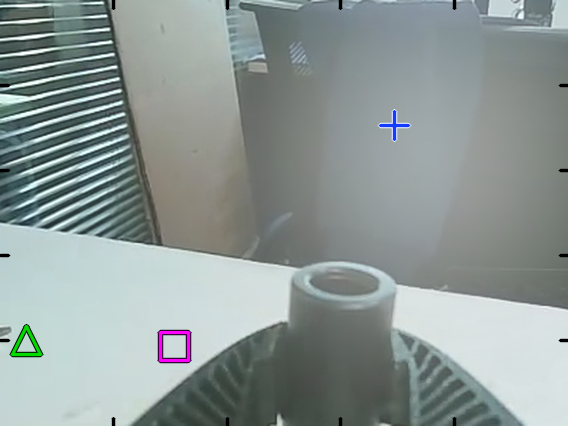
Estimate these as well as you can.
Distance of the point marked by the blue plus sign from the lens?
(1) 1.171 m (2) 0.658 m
(2)
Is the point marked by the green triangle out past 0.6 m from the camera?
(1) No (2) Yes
(1)
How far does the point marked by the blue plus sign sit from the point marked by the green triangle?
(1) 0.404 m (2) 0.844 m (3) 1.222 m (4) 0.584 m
(1)
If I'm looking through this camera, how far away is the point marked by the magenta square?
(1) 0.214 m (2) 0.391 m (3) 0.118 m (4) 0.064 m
(2)
